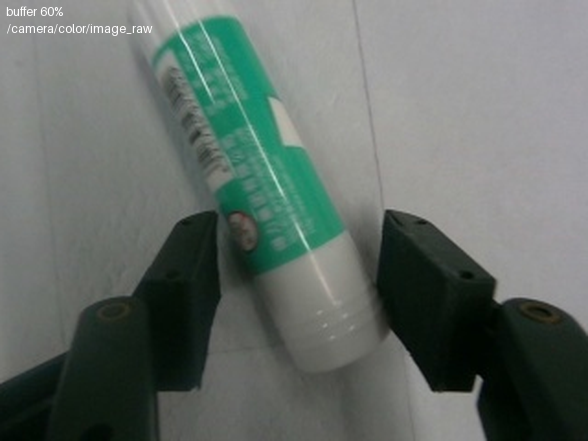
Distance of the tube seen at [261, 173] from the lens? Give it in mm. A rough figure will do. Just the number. 85
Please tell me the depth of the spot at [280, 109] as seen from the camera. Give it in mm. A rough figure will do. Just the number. 88
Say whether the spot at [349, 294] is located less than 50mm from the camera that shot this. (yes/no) No.
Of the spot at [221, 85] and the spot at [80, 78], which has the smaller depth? spot at [221, 85]
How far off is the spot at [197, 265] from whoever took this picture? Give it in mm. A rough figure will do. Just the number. 69
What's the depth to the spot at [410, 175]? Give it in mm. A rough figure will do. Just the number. 116
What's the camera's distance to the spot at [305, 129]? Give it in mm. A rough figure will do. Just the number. 113
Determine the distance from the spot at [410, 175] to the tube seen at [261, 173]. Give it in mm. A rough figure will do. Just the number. 50
